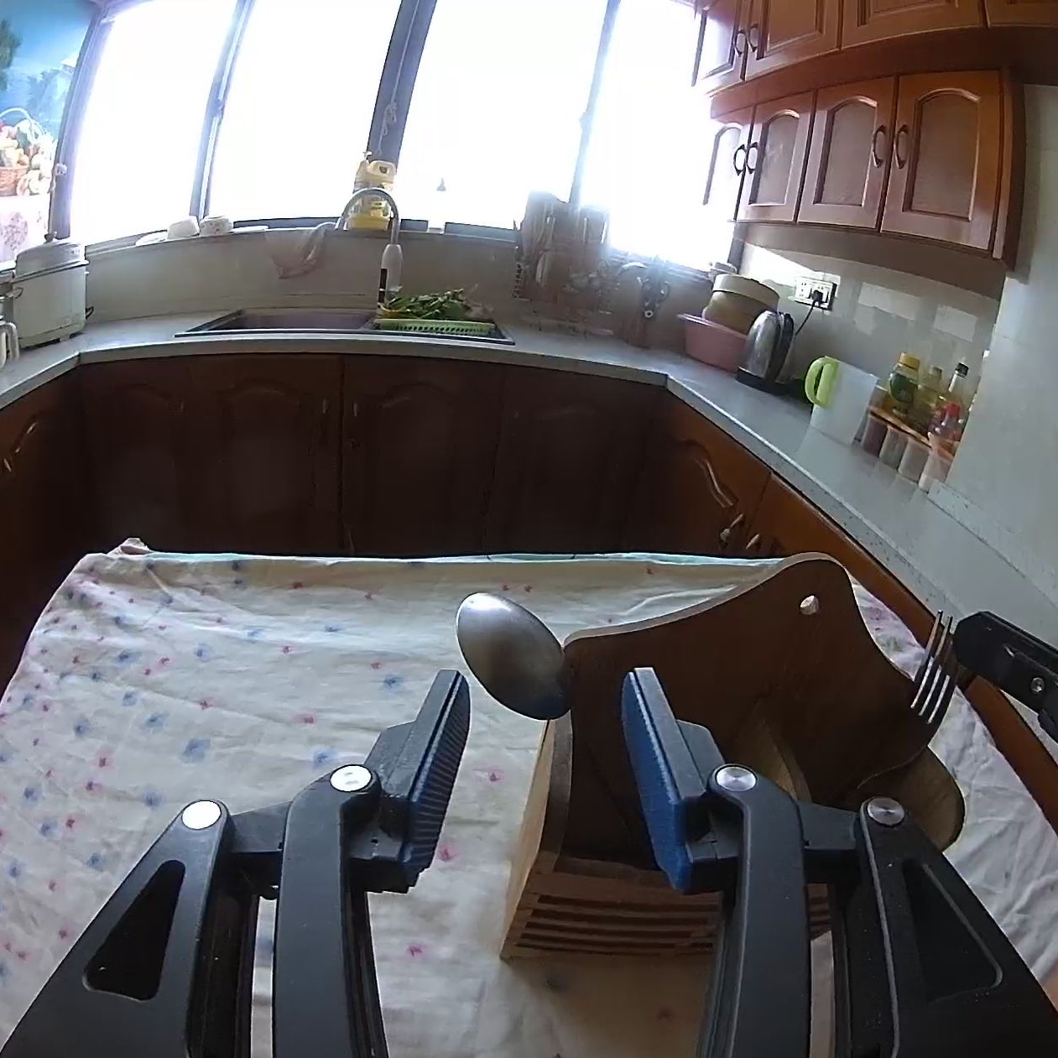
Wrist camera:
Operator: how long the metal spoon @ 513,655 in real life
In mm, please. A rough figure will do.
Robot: 36mm
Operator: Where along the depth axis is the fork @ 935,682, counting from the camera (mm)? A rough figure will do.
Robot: 143mm
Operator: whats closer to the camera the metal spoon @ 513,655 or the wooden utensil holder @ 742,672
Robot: The metal spoon
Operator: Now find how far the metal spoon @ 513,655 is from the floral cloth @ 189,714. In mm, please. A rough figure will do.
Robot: 251mm
